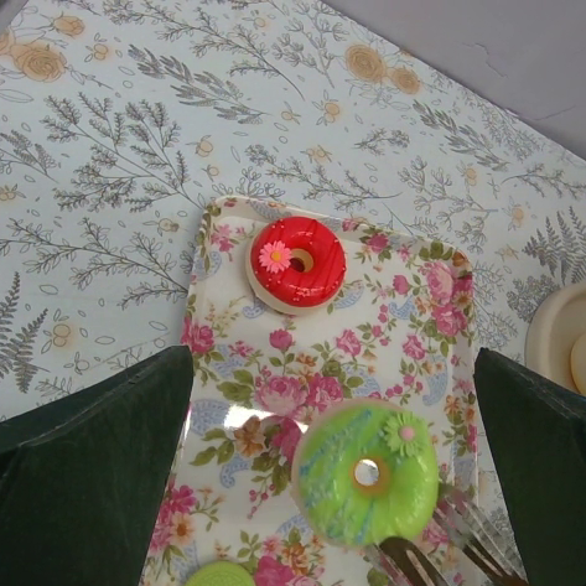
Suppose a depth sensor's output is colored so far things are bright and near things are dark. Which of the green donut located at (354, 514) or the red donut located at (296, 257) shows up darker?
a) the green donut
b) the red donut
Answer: a
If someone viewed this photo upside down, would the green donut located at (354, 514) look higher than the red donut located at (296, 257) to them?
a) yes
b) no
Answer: a
